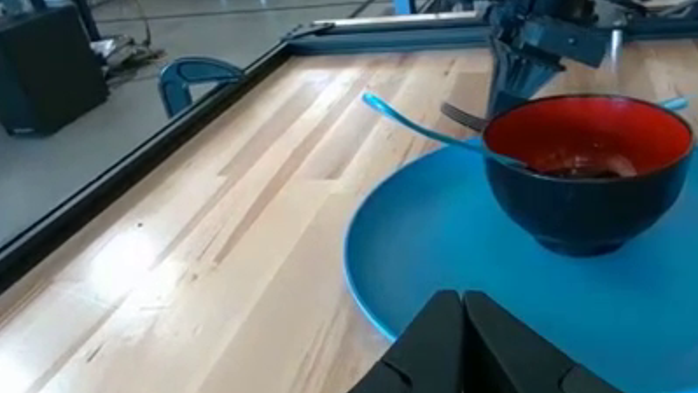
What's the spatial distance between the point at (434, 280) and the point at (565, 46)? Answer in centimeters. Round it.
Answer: Approx. 21 centimeters
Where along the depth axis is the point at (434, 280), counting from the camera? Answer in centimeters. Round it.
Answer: Approx. 31 centimeters
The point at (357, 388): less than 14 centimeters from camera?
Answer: Yep
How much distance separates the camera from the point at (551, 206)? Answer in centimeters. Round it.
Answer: Approx. 26 centimeters
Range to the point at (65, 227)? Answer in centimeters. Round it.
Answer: Approx. 44 centimeters
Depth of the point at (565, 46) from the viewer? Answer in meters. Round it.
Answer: Approx. 0.40 meters
